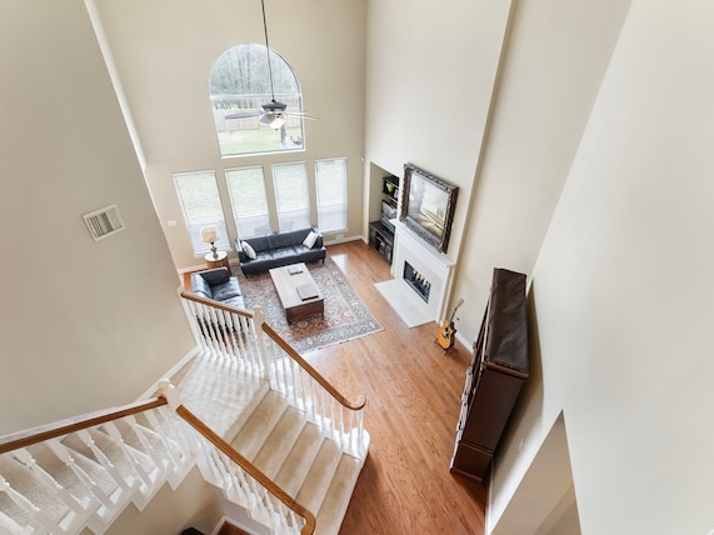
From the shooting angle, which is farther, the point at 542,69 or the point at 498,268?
the point at 498,268

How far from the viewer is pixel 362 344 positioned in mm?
5779

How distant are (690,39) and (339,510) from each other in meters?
4.37

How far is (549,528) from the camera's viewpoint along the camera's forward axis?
10.2 feet

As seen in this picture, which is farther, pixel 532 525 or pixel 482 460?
pixel 482 460

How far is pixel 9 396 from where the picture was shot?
245 cm

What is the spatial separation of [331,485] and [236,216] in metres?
6.28

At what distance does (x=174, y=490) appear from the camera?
9.73 ft

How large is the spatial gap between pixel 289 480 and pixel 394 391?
205 cm

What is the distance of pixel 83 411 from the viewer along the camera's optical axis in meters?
2.93

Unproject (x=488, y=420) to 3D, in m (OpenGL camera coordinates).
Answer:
(1.30, -1.51, -3.26)

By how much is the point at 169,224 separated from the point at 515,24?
23.5ft

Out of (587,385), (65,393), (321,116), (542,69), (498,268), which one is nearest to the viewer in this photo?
(587,385)

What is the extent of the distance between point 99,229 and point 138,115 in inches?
173

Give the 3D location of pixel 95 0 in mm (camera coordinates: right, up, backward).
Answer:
(-4107, 4196, -5112)

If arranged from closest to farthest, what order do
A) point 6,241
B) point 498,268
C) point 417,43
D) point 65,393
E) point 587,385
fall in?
point 587,385 → point 6,241 → point 65,393 → point 498,268 → point 417,43

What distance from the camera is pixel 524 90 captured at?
3.82 m

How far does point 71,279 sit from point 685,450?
154 inches

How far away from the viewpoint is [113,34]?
547 cm

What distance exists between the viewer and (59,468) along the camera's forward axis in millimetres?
2580

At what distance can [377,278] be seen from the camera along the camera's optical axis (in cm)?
762

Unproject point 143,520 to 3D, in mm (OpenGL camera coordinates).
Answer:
(-1788, -2116, -2727)

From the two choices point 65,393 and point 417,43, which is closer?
point 65,393
